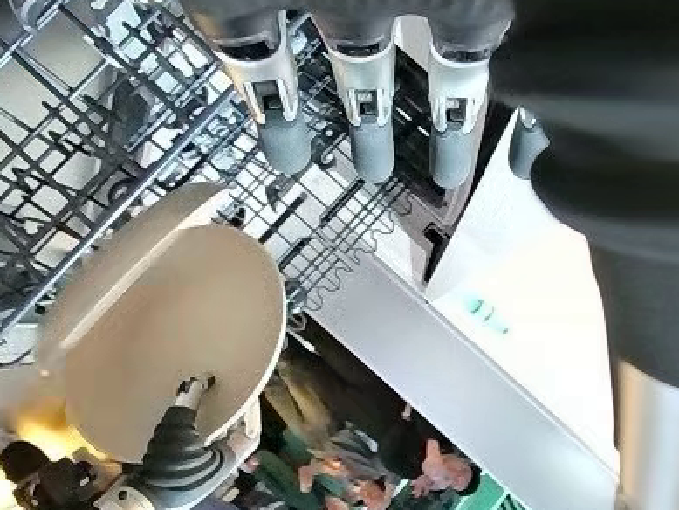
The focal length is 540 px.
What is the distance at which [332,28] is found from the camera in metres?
0.13

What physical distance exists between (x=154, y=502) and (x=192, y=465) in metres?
0.03

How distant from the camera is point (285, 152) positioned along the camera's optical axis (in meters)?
0.17

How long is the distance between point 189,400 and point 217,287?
0.291ft

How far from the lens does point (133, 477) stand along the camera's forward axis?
378 millimetres

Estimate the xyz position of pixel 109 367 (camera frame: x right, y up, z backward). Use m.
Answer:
(-0.171, -0.087, -0.439)

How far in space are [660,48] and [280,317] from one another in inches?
14.58

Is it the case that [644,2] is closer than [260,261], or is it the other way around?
[644,2]

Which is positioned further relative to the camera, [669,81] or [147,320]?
[147,320]

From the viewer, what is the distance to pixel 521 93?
0.07 metres

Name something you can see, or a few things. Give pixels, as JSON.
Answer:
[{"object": "plate", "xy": [166, 317]}, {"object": "rack", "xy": [0, 170]}]

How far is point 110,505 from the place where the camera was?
35.3 cm

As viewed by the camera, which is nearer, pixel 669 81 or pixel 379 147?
pixel 669 81

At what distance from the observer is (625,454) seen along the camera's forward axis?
0.10m

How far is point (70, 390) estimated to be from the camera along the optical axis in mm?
437

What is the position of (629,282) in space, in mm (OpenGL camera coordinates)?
(43, -4, -76)

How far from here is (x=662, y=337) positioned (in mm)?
78

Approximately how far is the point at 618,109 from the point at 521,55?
0.046 feet
